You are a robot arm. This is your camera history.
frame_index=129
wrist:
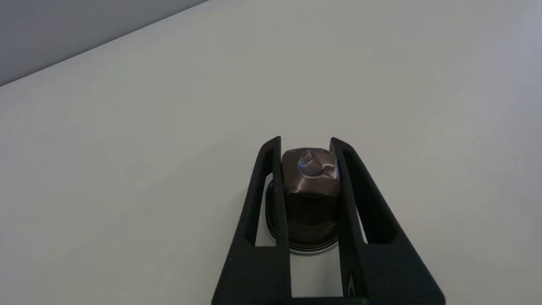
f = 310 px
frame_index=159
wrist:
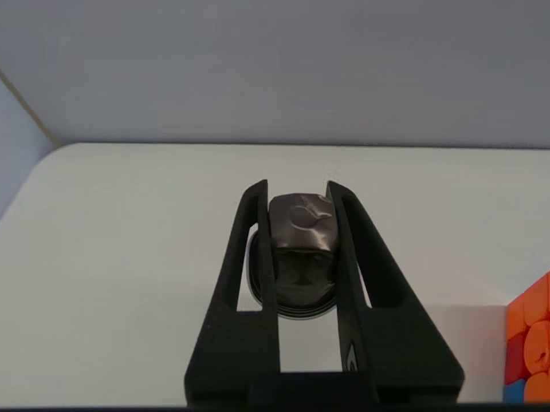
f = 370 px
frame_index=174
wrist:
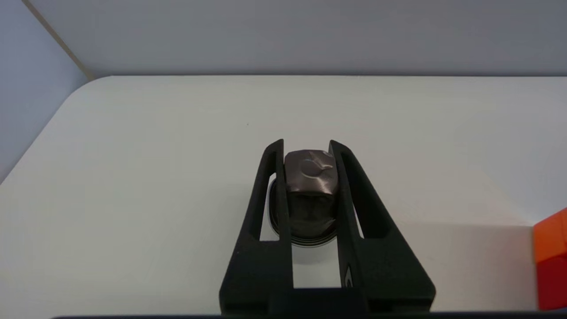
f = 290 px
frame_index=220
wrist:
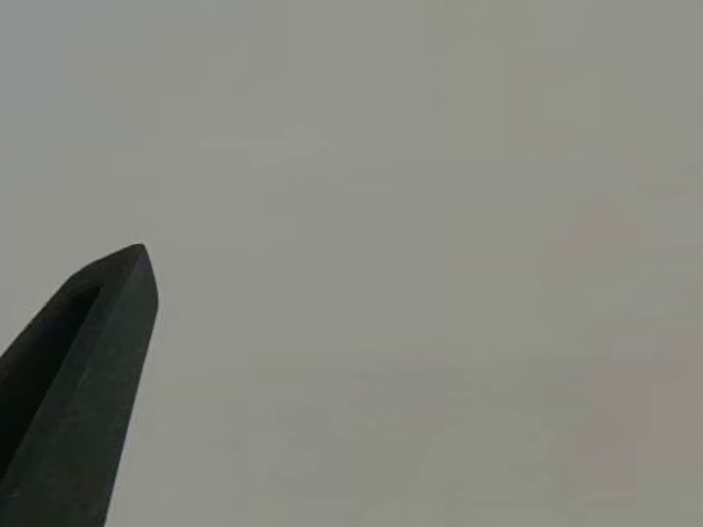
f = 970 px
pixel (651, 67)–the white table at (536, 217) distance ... 11 centimetres
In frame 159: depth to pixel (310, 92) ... 22 centimetres
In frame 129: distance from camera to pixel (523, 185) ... 13 centimetres
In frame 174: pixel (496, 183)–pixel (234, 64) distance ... 18 centimetres
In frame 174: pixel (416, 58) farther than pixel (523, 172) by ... 4 centimetres
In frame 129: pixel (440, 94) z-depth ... 17 centimetres
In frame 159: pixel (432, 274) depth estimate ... 19 centimetres
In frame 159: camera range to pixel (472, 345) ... 17 centimetres
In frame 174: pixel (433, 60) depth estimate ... 19 centimetres
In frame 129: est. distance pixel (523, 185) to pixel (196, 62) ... 18 centimetres
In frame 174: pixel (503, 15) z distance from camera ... 16 centimetres
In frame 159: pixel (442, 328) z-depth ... 17 centimetres
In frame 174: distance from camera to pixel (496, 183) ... 15 centimetres
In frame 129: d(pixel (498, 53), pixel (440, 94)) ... 6 centimetres
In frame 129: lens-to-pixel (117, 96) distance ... 18 centimetres
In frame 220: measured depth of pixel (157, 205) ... 33 centimetres
